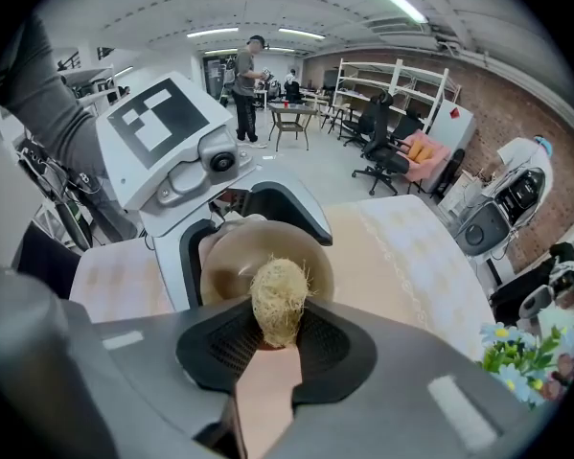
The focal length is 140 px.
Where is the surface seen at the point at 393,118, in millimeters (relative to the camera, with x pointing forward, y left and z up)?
(2224, -2308, 2363)

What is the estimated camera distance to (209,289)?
11.8cm

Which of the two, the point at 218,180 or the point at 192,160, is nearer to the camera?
the point at 192,160

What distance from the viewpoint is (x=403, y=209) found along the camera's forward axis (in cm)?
29.0

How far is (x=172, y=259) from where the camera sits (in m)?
0.092

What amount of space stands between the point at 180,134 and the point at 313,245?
0.153m

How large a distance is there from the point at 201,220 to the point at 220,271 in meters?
0.054

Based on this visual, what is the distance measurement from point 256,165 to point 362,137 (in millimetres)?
3681

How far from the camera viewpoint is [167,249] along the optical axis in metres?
0.092

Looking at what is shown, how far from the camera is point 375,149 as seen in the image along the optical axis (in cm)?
146.6

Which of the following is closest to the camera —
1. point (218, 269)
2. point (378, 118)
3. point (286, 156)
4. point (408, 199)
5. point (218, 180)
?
point (218, 180)

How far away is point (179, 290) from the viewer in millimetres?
91

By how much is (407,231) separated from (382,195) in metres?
1.846

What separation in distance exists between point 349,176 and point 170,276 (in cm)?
217.7

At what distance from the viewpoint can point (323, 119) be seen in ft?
11.572

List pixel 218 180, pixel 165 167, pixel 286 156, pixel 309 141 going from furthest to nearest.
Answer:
pixel 309 141, pixel 286 156, pixel 218 180, pixel 165 167

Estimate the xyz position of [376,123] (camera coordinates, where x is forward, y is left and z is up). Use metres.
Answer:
(1.285, -1.036, 1.214)

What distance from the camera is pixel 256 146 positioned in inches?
87.98

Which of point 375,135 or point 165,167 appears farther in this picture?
point 375,135

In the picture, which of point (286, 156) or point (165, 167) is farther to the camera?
point (286, 156)

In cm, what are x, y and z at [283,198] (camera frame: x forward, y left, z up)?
(14.3, 0.4, 3.1)

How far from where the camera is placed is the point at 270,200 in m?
0.155

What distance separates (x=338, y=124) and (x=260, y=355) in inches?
181.25
